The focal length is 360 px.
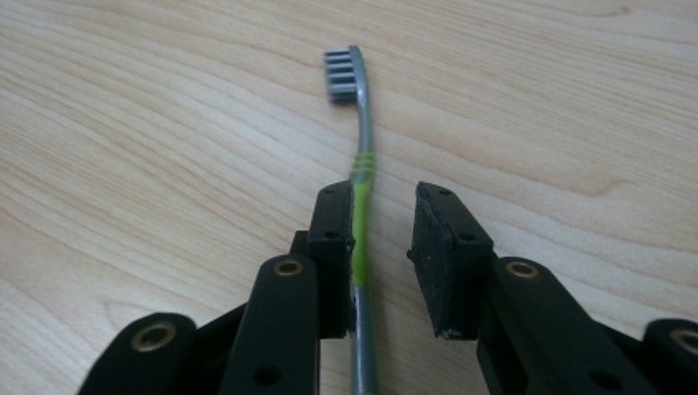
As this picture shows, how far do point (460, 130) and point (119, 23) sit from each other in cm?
18.0

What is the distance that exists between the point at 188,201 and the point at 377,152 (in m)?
0.078

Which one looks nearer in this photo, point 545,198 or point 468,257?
point 468,257

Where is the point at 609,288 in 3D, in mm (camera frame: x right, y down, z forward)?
(90, 32, 122)

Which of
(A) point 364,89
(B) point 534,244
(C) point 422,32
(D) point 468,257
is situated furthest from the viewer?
(C) point 422,32

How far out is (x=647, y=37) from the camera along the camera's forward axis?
0.167m

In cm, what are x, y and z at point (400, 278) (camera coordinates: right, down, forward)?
(1.9, 2.9, 12.7)

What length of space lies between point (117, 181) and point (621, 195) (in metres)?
0.200

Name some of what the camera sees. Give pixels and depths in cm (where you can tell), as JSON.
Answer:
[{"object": "pale wooden bench", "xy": [167, 124], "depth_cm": 15.7}, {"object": "slim grey-and-green plastic toothbrush", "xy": [359, 175]}]

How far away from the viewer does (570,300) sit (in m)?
0.061

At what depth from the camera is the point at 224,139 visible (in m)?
0.153

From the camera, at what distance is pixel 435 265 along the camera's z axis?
82 millimetres

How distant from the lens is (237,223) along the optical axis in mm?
137

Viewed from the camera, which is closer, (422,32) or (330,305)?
(330,305)

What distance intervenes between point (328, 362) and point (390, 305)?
28 millimetres

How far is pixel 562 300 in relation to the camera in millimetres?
61

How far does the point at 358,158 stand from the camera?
141 mm

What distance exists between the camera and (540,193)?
0.138 metres
